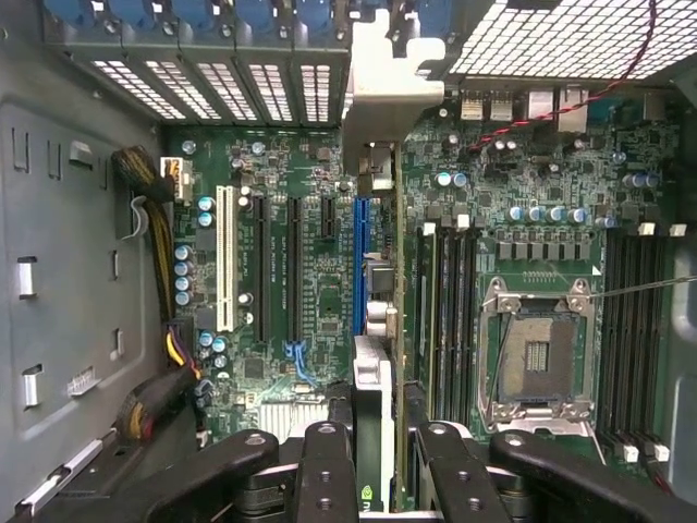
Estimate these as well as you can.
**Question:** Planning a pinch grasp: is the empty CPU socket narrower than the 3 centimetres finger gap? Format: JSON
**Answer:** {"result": false}

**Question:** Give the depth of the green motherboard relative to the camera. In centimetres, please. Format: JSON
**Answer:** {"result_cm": 26.8}

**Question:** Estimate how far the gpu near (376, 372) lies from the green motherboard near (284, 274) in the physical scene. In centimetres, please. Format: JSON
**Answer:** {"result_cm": 14.4}

